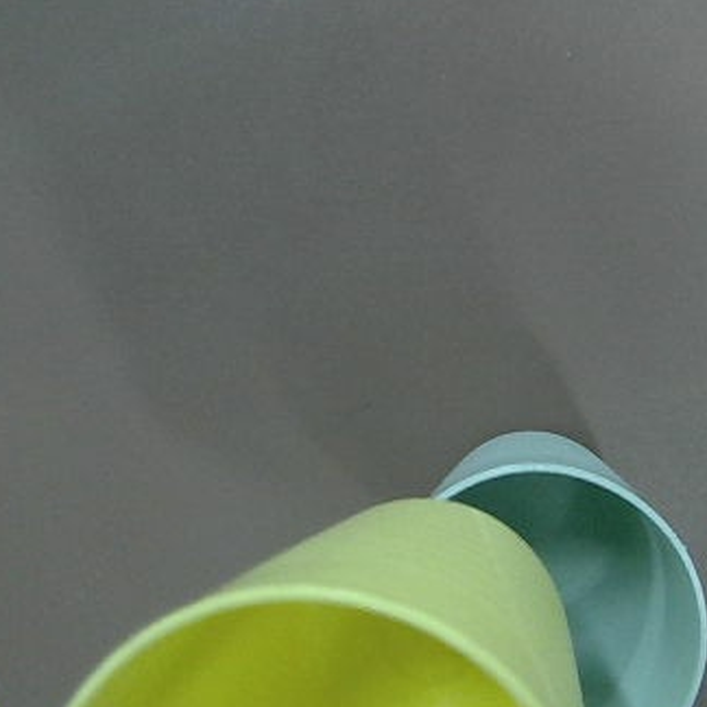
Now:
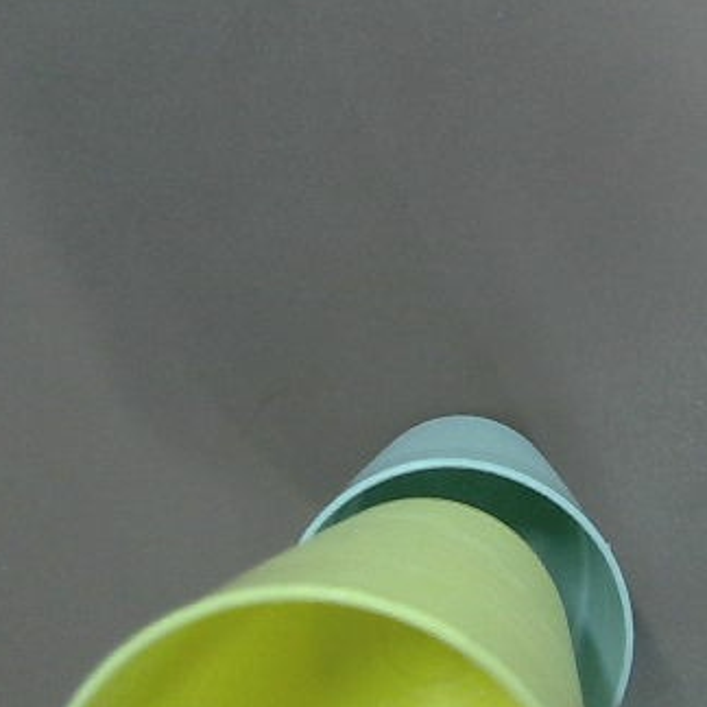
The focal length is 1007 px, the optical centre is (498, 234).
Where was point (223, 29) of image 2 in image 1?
[310, 68]
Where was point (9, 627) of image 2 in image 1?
[102, 631]
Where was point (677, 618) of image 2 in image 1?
out of view
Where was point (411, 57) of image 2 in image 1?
[485, 94]
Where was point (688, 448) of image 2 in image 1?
out of view
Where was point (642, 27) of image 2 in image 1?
[702, 65]
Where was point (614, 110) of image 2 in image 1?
[675, 143]
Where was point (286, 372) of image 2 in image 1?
[366, 389]
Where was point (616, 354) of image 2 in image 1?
[678, 374]
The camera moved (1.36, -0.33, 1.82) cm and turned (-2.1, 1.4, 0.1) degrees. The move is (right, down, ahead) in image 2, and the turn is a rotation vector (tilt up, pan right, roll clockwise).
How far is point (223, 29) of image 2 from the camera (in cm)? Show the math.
Match in image 1: (310, 68)
Lens distortion: small
With the camera's turn undone = (310, 68) rotated by (2.1, -1.4, -0.1) degrees = (283, 29)
Parallax in x = 283 - 223 = 60 px
Pixels from centre = 283 - 498 = -215 px
Depth = (focal length × move right - pixels from centre × move ahead) / parallax = (1007 × 1.36 - (-215) × 1.82) / 60 = (1369.52 - (-391.3)) / 60 = 1760.82 / 60 = 29.3 cm
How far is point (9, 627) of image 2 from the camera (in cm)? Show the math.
Match in image 1: (102, 631)
Lens distortion: small
With the camera's turn undone = (102, 631) rotated by (2.1, -1.4, -0.1) degrees = (80, 593)
Parallax in x = 80 - 9 = 71 px
Pixels from centre = 80 - 498 = -418 px
Depth = (focal length × move right - pixels from centre × move ahead) / parallax = (1007 × 1.36 - (-418) × 1.82) / 71 = (1369.52 - (-760.76)) / 71 = 2130.28 / 71 = 30.0 cm
